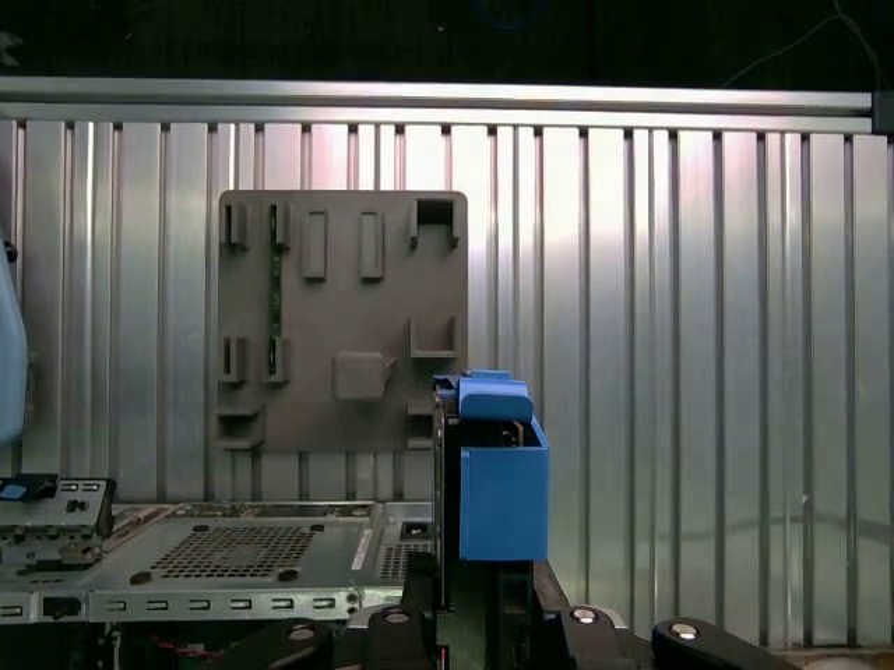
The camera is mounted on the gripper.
<question>Any idea how wide the grey holder near x=342, y=299 is, in m? Number only.</question>
<answer>0.204</answer>
<question>How far from the camera would you say the grey holder near x=342, y=299 is, in m? Number only.</question>
<answer>0.457</answer>
